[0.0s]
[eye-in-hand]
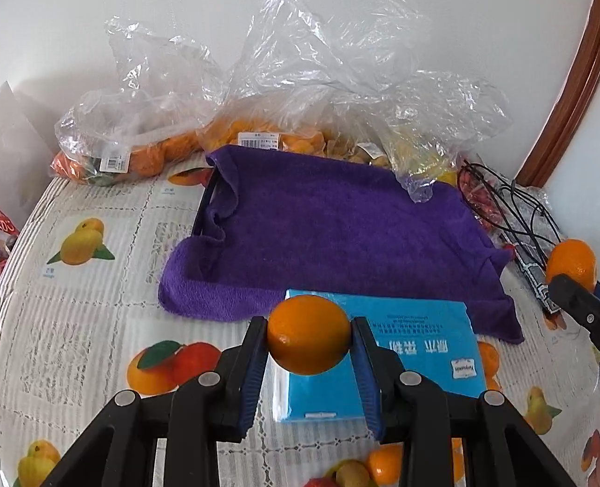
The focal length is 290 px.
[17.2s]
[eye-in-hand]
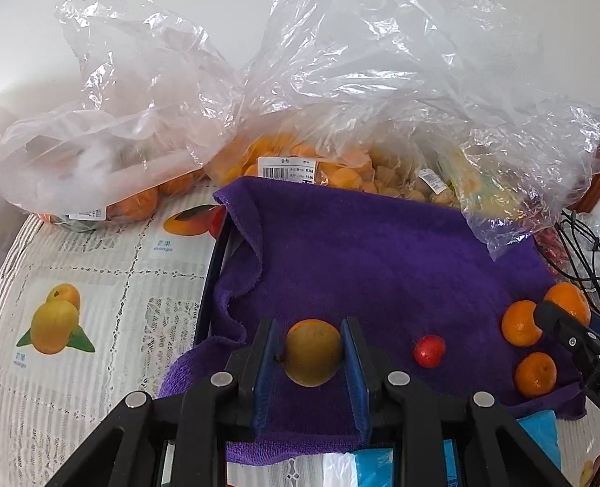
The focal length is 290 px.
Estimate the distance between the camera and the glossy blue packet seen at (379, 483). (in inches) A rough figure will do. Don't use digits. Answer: three inches
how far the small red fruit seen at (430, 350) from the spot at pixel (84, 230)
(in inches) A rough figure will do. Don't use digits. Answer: twelve inches
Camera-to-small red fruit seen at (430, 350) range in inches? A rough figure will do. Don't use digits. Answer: seven inches
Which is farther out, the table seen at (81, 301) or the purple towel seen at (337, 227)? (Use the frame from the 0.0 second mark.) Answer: the purple towel
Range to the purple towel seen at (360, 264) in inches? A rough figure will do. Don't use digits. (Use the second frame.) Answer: nine inches
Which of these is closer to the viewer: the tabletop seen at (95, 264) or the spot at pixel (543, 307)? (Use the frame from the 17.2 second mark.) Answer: the spot at pixel (543, 307)
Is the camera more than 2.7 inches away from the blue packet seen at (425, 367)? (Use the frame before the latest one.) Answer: yes
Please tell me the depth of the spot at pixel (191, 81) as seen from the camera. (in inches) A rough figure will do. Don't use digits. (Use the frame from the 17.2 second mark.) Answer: five inches
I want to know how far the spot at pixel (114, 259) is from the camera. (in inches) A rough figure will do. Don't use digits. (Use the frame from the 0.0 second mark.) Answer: nine inches
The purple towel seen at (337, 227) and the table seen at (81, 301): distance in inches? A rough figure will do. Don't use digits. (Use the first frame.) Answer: eleven inches
